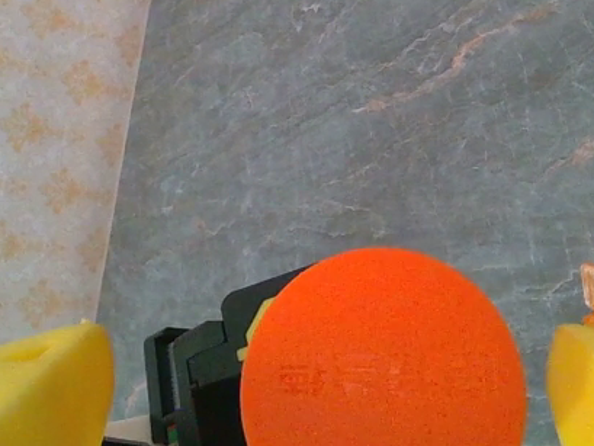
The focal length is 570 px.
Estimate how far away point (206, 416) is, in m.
0.17
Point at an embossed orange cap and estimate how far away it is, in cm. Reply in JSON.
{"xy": [385, 387], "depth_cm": 9.5}
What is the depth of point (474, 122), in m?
0.40
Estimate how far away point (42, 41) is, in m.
0.71
